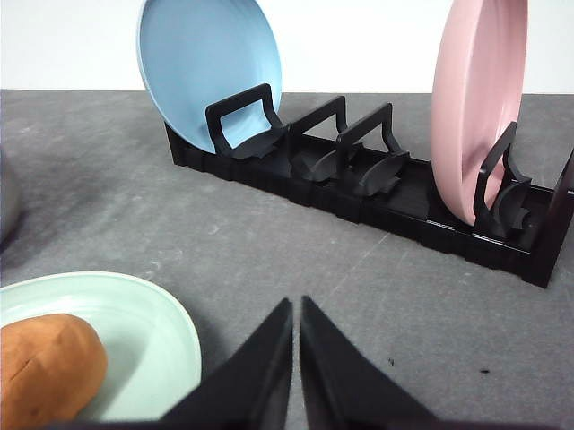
- Which object has the greater depth, the blue plate at (207, 67) or the black rack at (377, 192)? Answer in a sentence.
- The blue plate, it's more distant.
- Which object has the greater depth, the point at (467, 302) or the point at (315, 86)? Answer in a sentence.
- The point at (315, 86), it's more distant.
- Which object has the greater depth, the point at (148, 286) or the point at (298, 177)? Answer in a sentence.
- The point at (298, 177), it's more distant.
- Which object has the greater depth, the point at (175, 198) or the point at (4, 351)? Answer in a sentence.
- The point at (175, 198), it's more distant.
- How much distance separates the camera from the point at (441, 125)? Tell me briefly.
- Approximately 25.4 cm.
- Tell me how far it is between the black rack at (377, 192) and the point at (148, 286). Answer in a sentence.
- I'd say 22.4 cm.
